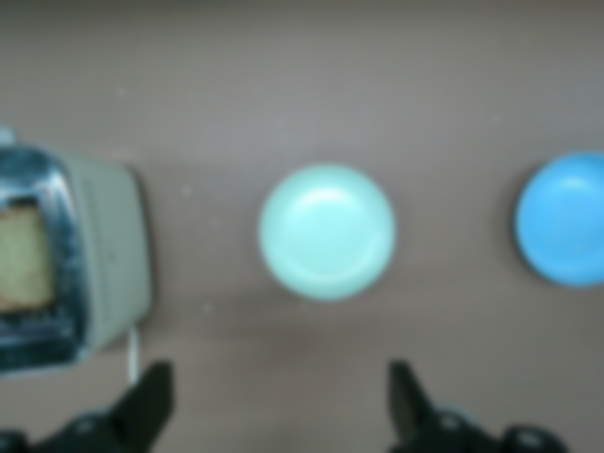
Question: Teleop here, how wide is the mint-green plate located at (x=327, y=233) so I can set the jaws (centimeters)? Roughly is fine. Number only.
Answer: 20

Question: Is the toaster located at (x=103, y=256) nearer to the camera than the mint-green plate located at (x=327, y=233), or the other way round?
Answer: toaster

